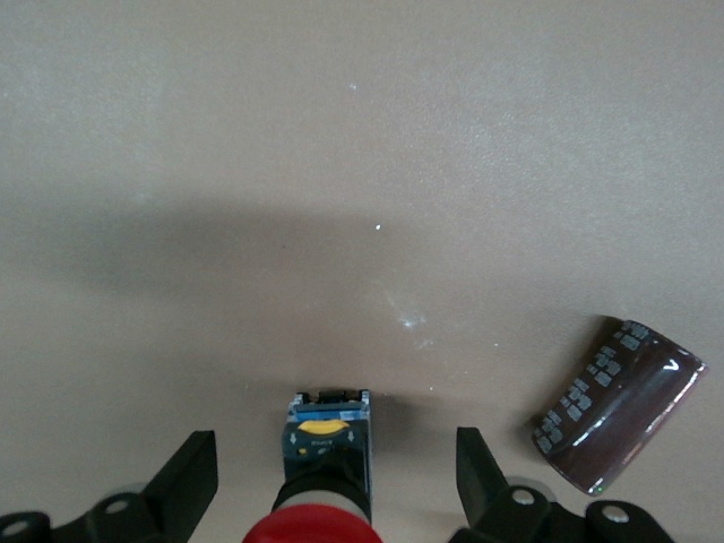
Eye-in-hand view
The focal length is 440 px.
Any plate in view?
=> No.
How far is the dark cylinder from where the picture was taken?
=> Somewhere near 6.1 inches.
